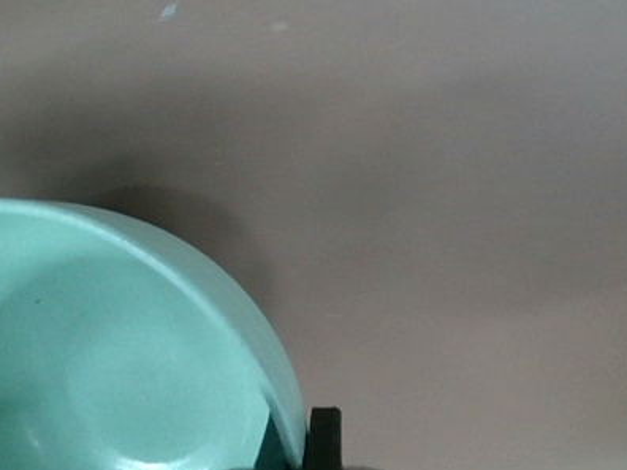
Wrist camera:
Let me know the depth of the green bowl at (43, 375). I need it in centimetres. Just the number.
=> 21.7
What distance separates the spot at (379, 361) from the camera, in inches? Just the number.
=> 13.1
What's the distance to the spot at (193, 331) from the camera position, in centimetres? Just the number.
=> 20.7
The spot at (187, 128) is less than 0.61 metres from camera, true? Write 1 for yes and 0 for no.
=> 1
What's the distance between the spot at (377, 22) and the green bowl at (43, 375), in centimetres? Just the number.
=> 19.7
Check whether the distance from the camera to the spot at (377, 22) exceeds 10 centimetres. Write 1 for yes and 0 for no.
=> 1
